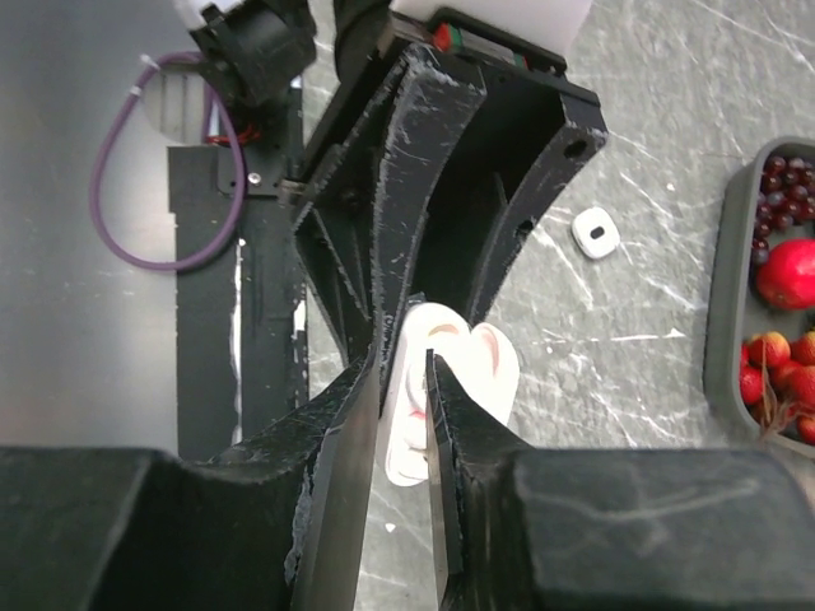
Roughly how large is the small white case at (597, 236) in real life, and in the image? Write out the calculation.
Real size: about 5.5 cm
Opposite edges: (583, 211), (608, 254)
Apparent size = sqrt((608 - 583)^2 + (254 - 211)^2) = 50 px
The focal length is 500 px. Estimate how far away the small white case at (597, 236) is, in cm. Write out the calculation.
Depth = focal length * real size / apparent size = 500 * 5.5 / 50 = 55.0 cm
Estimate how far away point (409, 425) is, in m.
0.174
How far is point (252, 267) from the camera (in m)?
0.482
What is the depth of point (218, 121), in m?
0.485
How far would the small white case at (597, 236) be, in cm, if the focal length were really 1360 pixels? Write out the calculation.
Depth = focal length * real size / apparent size = 1360 * 5.5 / 50 = 149.6 cm
